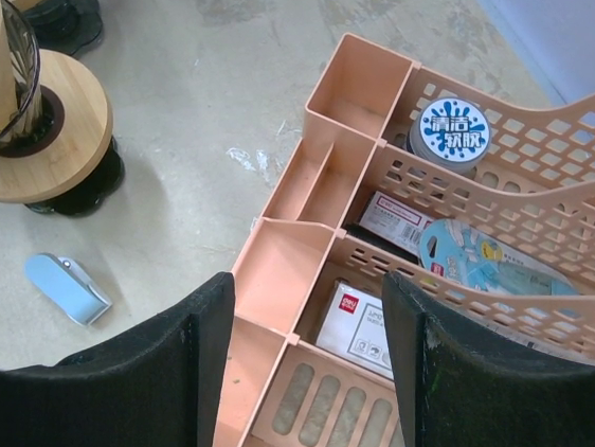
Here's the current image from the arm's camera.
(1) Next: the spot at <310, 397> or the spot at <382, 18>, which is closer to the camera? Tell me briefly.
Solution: Going with the spot at <310, 397>.
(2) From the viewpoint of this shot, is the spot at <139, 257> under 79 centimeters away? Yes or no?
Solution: Yes
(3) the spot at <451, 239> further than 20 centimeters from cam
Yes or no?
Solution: Yes
